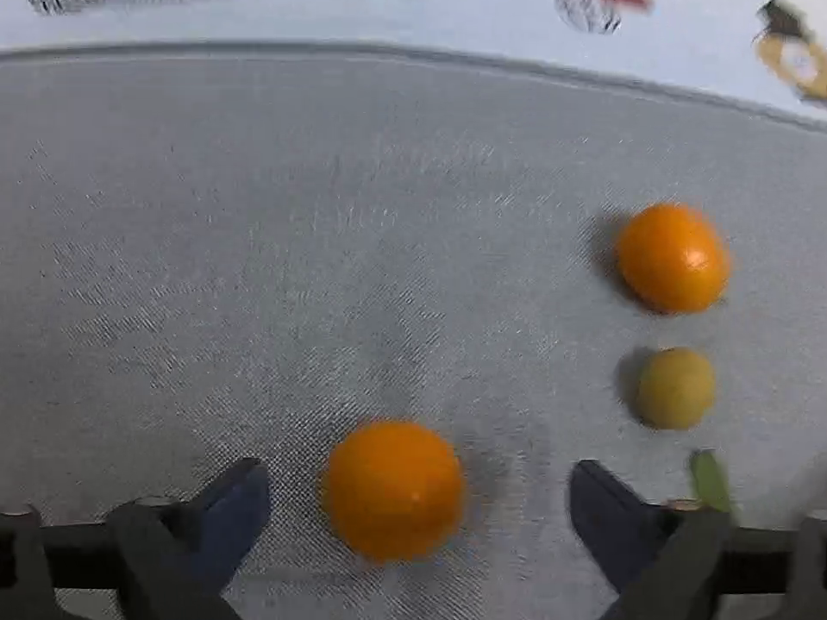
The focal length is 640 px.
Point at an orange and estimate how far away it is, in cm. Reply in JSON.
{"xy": [392, 487], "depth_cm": 15.3}
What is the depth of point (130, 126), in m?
0.216
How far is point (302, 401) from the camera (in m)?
0.188
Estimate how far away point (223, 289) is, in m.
0.198
